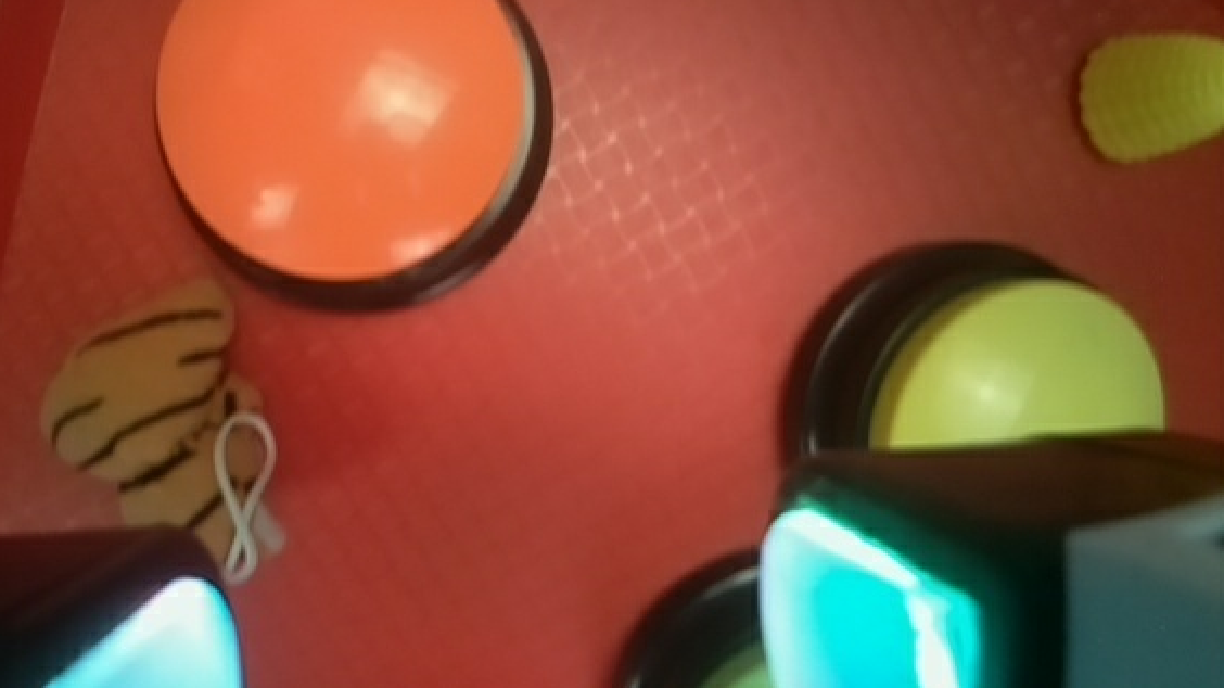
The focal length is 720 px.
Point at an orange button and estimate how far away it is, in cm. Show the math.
Pixel: (352, 129)
Opposite edges: (174, 17), (533, 197)
Span in the image = √((533 − 174)² + (197 − 17)²) = 402 px
Physical span ≈ 8.0 cm
Distance = focal length × physical span / span in the image = 720 × 8.0 / 402 = 14.3 cm
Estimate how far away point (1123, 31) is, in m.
0.178
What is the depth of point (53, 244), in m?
0.166
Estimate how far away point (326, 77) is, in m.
0.134
